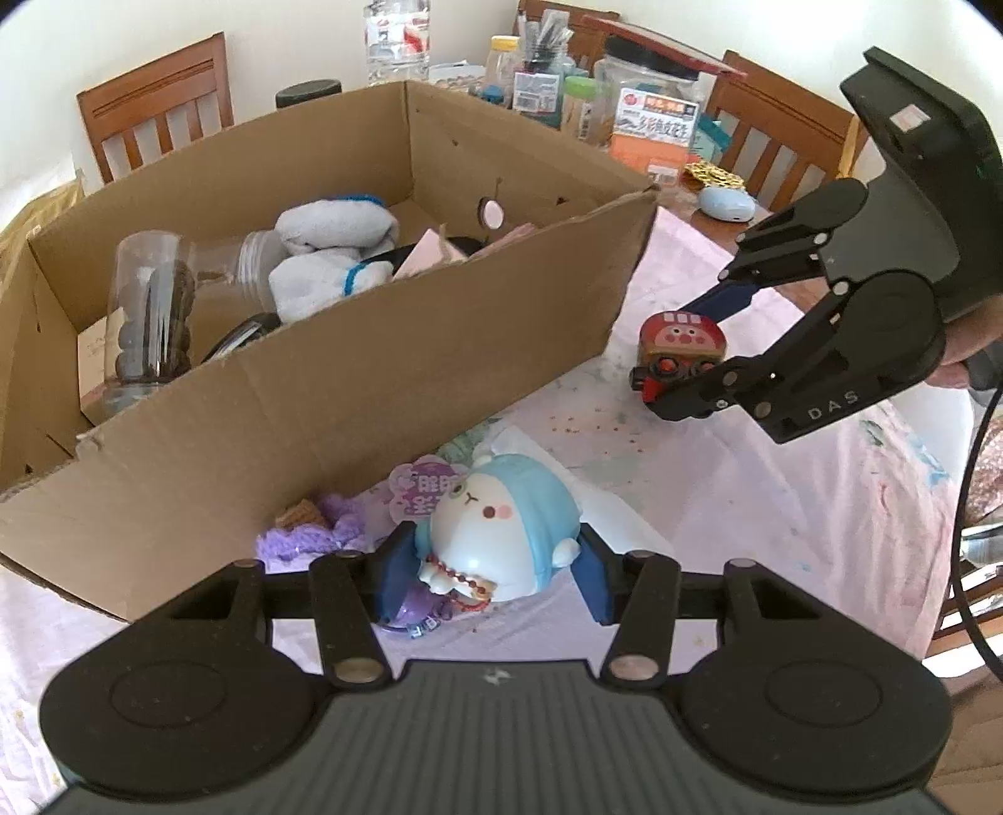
> Depth-wise, the cardboard box located at (168, 491) or the purple tag located at (423, 482): which comes first?
cardboard box
> Depth-wise, the white bottle located at (388, 66) or the blue-and-white plush toy located at (496, 538): which comes first?
blue-and-white plush toy
> the blue-and-white plush toy located at (496, 538) how wide
[cm] Just the number.
4.7
